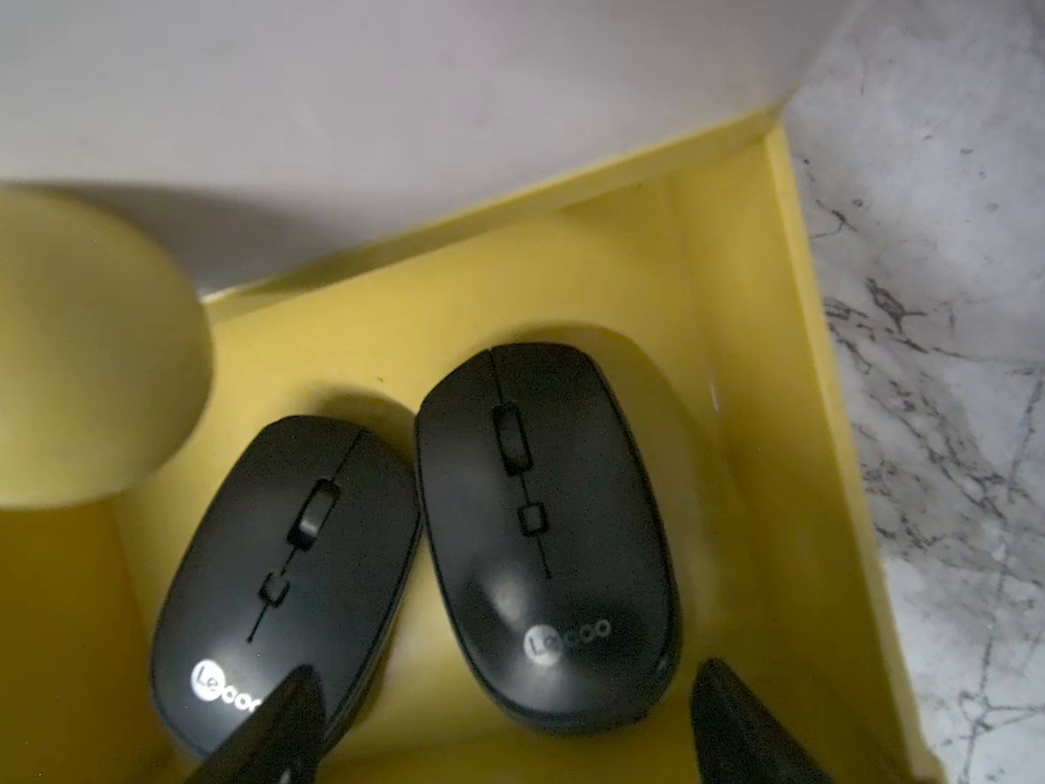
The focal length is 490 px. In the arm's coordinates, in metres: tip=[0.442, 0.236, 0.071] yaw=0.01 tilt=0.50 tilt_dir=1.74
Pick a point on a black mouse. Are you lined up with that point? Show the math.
Black mouse: at (547, 540)
Spot straight below the gripper: (510, 655)
Error right in the image ≈ 0.008 m
Error up in the image ≈ 0.025 m
Image right, in the arm's axes = (cos(yaw), sin(yaw)) = (cos(0.01), sin(0.01)) = (1.000, 0.010)
Image up, in the arm's axes = (-sin(yaw), cos(yaw)) = (-0.010, 1.000)
Move = error right × image right + error up × image up = 0.008 × (1.000, 0.010) + 0.025 × (-0.010, 1.000) = (0.008, 0.025) m
Goal = tip + move = (0.442, 0.236) + (0.008, 0.025) = (0.450, 0.261) m
Length of the move = √(0.008² + 0.025²) = 0.026 m
Lined up (within 0.02 m)? 0.026 ≥ 0.02, so no
